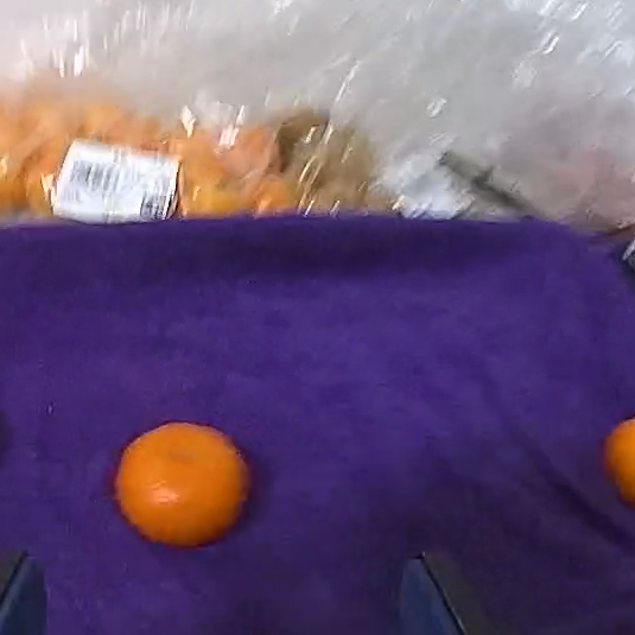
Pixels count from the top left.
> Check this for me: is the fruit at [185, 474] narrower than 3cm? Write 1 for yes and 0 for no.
0
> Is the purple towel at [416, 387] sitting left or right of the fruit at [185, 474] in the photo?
Right.
